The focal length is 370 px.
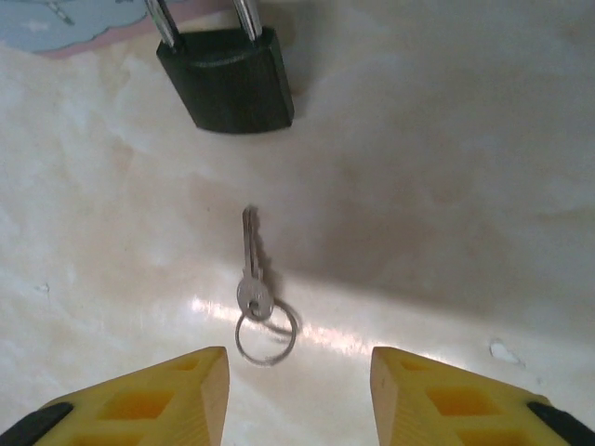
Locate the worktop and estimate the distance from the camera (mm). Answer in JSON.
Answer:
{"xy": [446, 139], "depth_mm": 107}

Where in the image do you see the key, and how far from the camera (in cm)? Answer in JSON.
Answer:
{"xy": [249, 269], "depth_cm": 13.0}

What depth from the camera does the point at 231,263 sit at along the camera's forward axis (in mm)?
131

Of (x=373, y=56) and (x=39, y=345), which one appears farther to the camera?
(x=39, y=345)

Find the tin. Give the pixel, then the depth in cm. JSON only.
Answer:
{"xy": [56, 22], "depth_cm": 10.5}

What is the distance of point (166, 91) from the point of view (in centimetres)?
12.5

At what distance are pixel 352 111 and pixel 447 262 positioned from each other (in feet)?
0.181

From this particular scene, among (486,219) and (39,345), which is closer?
(486,219)

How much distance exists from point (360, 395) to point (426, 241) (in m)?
0.060

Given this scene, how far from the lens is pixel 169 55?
0.093 metres

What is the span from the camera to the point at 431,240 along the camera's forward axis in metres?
0.114

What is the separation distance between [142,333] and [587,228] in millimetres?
157

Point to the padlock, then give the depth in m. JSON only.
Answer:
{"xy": [228, 83], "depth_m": 0.094}

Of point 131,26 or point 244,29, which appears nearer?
point 244,29

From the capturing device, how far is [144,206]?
136 mm

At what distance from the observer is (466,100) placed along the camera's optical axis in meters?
0.104

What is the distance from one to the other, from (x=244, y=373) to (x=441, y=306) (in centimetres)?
7.6

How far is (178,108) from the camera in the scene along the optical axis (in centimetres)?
12.5

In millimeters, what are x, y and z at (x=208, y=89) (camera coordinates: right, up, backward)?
(-24, 36, -97)

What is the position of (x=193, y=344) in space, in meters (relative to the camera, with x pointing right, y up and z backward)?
(-0.041, -0.046, -0.142)

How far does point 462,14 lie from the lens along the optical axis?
10.0 centimetres
